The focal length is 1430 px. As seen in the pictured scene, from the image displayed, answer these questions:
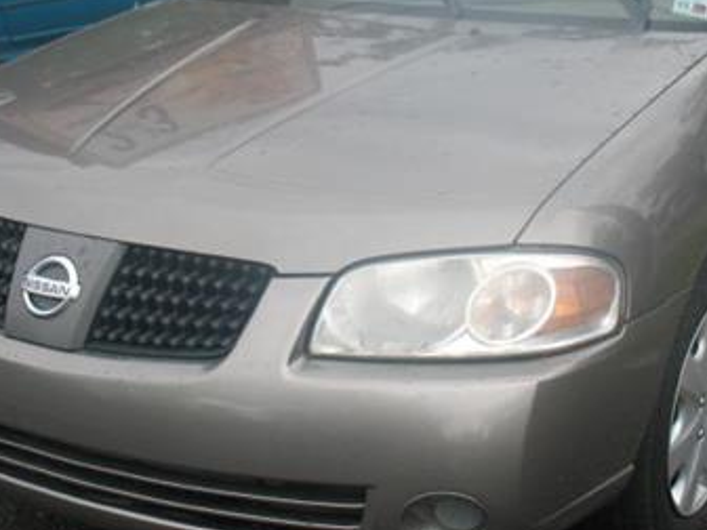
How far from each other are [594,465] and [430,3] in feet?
4.95

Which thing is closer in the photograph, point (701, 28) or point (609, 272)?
point (609, 272)

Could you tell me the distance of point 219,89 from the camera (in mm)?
3232

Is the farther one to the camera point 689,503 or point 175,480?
point 689,503

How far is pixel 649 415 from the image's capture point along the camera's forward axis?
2754 millimetres

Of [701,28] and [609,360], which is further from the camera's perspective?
[701,28]

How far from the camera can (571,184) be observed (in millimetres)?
2674

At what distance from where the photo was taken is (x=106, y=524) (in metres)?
2.74

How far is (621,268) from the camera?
2.63 meters

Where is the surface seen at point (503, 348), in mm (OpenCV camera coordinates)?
(265, 146, 2515)

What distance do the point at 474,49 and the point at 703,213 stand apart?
2.50ft

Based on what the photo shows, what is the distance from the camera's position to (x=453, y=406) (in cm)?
245

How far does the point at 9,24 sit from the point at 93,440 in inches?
242

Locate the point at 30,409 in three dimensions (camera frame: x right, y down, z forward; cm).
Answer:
(-61, 27, 268)

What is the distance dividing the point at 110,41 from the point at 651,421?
1.83 metres

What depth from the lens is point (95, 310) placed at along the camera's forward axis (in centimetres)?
266

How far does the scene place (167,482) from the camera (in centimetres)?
264

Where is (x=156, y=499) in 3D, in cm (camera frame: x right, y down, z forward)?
(-37, 44, 267)

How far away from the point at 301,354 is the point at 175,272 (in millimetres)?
304

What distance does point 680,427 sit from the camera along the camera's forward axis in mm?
3017

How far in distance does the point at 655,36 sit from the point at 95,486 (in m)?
1.67
